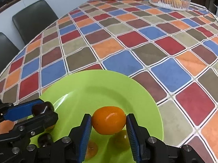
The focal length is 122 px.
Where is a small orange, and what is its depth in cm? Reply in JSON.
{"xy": [109, 120], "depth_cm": 11.1}
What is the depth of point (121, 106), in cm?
18.7
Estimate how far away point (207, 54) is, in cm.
24.6
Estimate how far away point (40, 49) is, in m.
0.363
